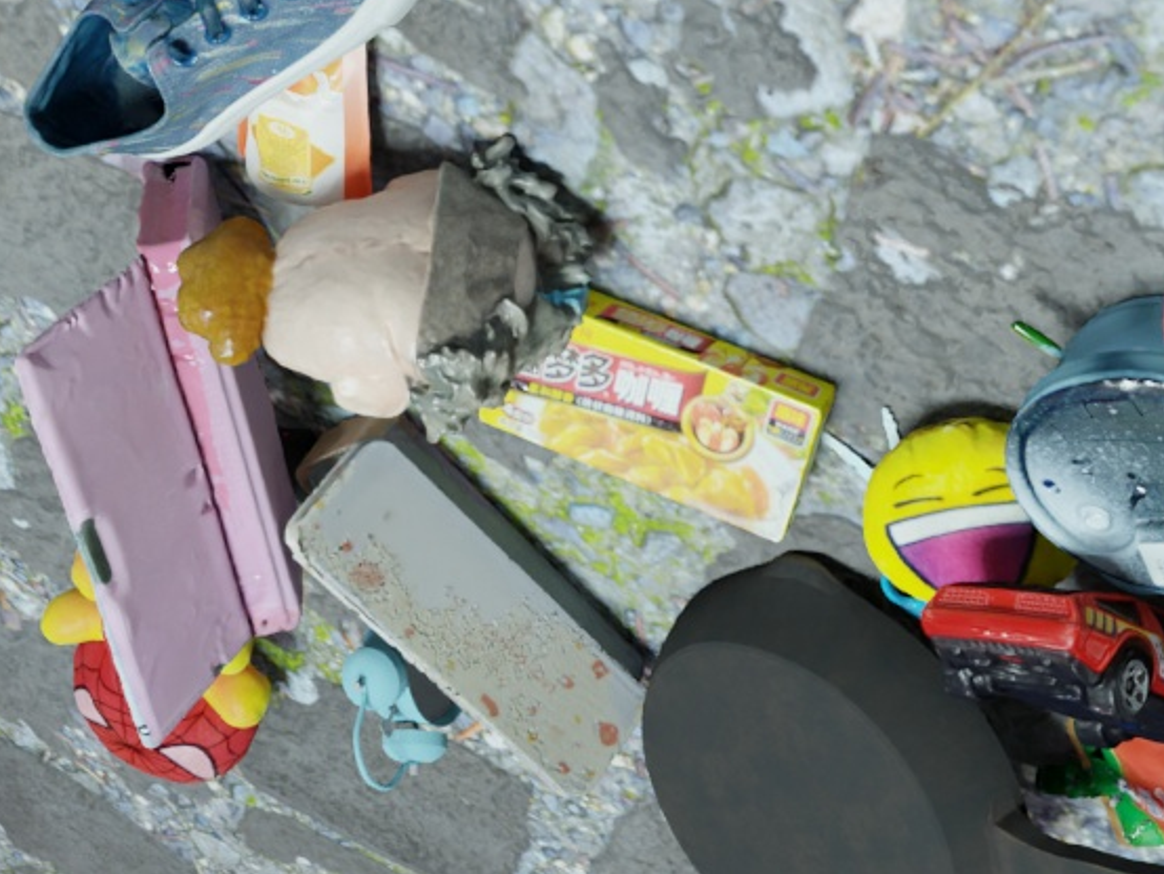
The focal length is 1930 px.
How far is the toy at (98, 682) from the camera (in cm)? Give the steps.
Edge pixels: (39, 621), (256, 732)
Physical size across the view: about 15.0 cm
Apparent size = sqrt((256 - 39)^2 + (732 - 621)^2) = 244 px
Depth = focal length * physical size / apparent size = 1930 * 15.0 / 244 = 118.6 cm
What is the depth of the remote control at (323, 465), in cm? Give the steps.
Edge pixels: (408, 422), (288, 544)
Physical size across the view: about 9.5 cm
Apparent size = sqrt((408 - 288)^2 + (544 - 422)^2) = 171 px
Depth = focal length * physical size / apparent size = 1930 * 9.5 / 171 = 107.2 cm
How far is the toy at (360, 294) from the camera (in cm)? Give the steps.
Edge pixels: (213, 357), (594, 236)
Physical size across the view: about 16.7 cm
Apparent size = sqrt((594 - 213)^2 + (357 - 236)^2) = 400 px
Depth = focal length * physical size / apparent size = 1930 * 16.7 / 400 = 80.6 cm
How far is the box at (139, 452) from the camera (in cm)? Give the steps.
Edge pixels: (146, 165), (262, 635)
Physical size across the view: about 22.7 cm
Apparent size = sqrt((262 - 146)^2 + (635 - 165)^2) = 484 px
Depth = focal length * physical size / apparent size = 1930 * 22.7 / 484 = 90.5 cm
